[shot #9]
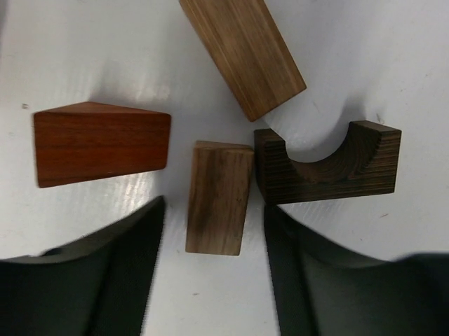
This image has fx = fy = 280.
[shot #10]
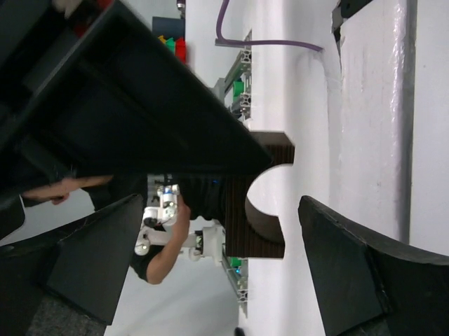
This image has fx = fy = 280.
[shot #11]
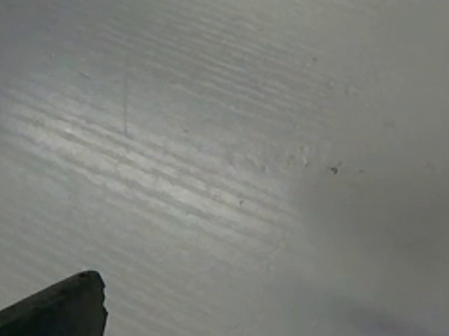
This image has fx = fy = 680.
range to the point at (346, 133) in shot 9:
142 millimeters
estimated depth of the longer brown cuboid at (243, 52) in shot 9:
114 millimeters
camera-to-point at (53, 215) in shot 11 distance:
244 millimeters
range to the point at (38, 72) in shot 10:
100 millimeters
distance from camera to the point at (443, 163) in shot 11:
191 millimeters
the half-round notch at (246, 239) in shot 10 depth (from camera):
134 millimeters
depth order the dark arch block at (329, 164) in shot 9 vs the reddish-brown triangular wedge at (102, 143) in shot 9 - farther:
The dark arch block
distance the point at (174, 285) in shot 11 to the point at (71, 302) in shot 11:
97 millimeters
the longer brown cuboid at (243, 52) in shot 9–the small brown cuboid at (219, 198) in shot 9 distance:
67 millimeters
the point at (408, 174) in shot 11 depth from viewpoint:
196 millimeters
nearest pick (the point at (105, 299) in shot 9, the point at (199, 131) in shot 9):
The point at (105, 299) in shot 9
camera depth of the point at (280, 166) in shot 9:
116 millimeters
